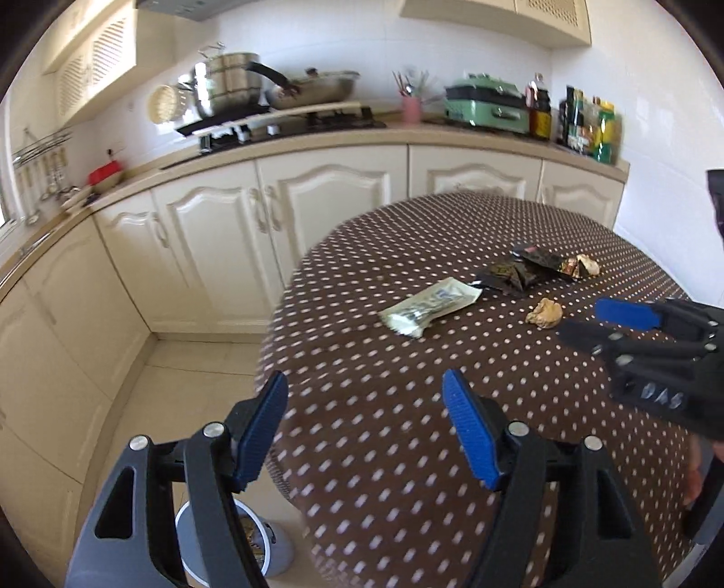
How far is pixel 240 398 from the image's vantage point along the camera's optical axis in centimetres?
93.8

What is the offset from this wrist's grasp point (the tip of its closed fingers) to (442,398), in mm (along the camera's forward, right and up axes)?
(24, 47, -23)

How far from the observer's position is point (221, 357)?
43.07 inches

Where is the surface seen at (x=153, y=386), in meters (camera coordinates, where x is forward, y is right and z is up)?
(0.954, -0.958, -0.385)

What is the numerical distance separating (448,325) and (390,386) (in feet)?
0.23

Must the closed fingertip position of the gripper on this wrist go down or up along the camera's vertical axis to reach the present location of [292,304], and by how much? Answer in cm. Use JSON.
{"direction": "up", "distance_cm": 3.2}

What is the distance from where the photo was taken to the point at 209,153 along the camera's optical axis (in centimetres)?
67.7

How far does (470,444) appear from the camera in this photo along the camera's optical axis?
80 mm

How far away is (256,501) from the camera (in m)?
0.64

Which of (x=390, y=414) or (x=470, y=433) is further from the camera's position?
(x=390, y=414)

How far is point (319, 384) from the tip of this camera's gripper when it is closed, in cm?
5.0

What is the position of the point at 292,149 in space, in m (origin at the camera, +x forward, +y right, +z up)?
(0.628, -0.187, 0.395)

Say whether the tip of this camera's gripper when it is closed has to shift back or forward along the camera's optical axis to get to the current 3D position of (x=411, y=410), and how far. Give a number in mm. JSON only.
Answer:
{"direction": "forward", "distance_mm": 19}

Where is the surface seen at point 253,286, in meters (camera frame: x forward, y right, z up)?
(0.929, -0.390, 0.054)

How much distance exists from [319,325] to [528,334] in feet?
0.54

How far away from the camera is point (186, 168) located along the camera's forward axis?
0.63 metres

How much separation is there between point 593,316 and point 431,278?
0.543ft

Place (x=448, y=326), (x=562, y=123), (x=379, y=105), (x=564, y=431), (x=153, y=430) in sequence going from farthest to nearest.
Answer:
(x=379, y=105)
(x=153, y=430)
(x=562, y=123)
(x=448, y=326)
(x=564, y=431)

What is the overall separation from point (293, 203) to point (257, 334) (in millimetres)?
609

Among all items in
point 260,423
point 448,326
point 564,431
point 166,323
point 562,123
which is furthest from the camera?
point 166,323

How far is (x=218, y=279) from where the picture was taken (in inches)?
35.81

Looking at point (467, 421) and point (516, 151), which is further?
point (516, 151)

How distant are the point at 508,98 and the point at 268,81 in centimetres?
87.2

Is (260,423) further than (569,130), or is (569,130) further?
(569,130)

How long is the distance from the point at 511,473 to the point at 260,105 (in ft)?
3.86

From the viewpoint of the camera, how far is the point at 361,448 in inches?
5.27

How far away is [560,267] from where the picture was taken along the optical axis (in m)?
0.23
